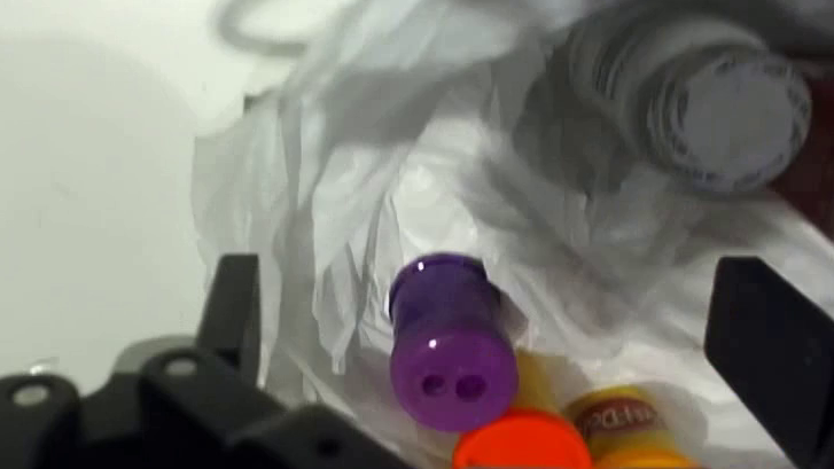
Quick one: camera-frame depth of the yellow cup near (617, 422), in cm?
roughly 33.7 centimeters
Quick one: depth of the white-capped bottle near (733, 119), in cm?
roughly 22.8 centimeters
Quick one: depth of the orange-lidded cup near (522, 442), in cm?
roughly 30.7 centimeters
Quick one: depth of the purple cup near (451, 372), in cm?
roughly 29.5 centimeters
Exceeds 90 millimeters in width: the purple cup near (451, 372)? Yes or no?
no
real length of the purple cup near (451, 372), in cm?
roughly 7.1 centimeters
